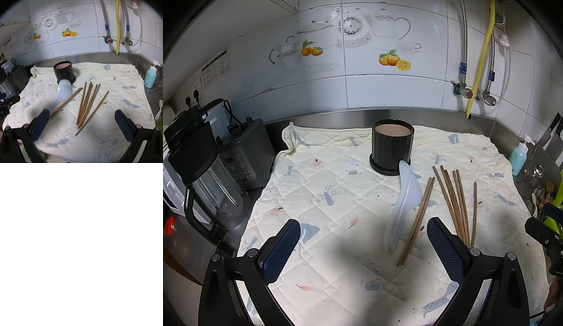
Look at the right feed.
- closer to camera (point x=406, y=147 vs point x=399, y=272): point x=399, y=272
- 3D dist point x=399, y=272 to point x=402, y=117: 43.4 cm
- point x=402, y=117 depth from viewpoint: 46.4 cm
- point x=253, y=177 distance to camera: 33.9 cm
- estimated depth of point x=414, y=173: 39.2 cm
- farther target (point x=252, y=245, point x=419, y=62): point x=419, y=62
